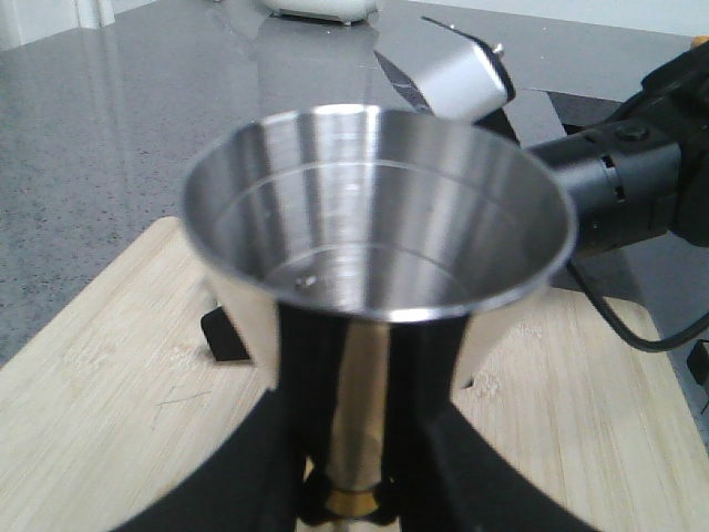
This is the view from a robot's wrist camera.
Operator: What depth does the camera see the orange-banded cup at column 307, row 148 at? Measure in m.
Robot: No orange-banded cup in this image
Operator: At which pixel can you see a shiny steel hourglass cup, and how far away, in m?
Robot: column 377, row 211, 0.090m
